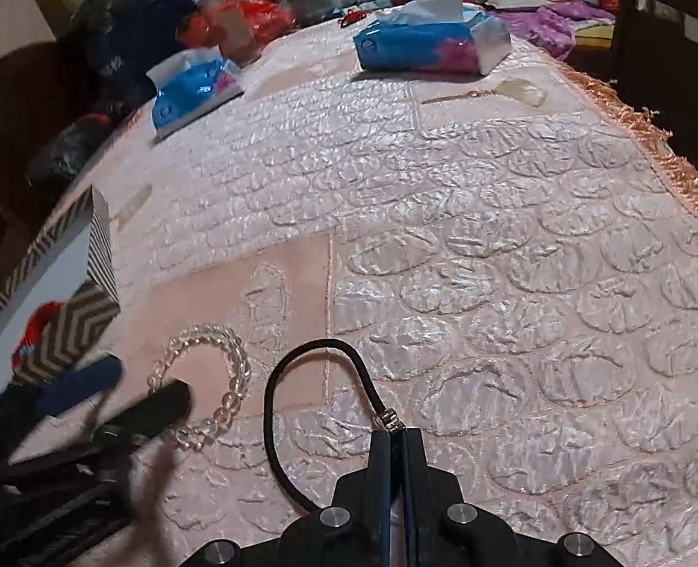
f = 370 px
Question: Report the depth value at the spot at x=135, y=109.
(A) 39 centimeters
(B) 76 centimeters
Answer: B

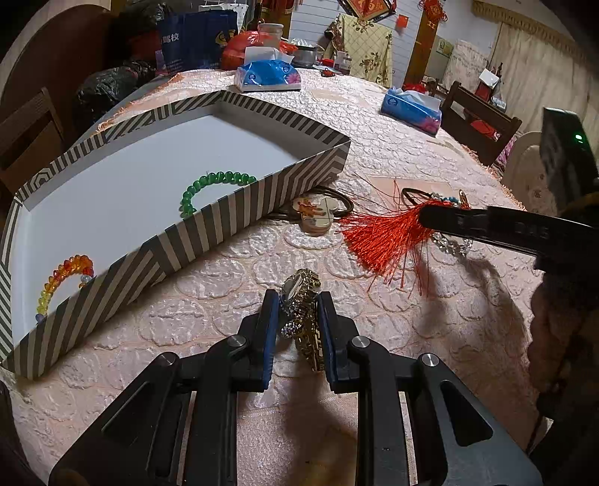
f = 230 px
Question: Report the depth value at the spot at x=324, y=421.
(A) 6 centimeters
(B) 9 centimeters
(C) 4 centimeters
(D) 3 centimeters
Answer: B

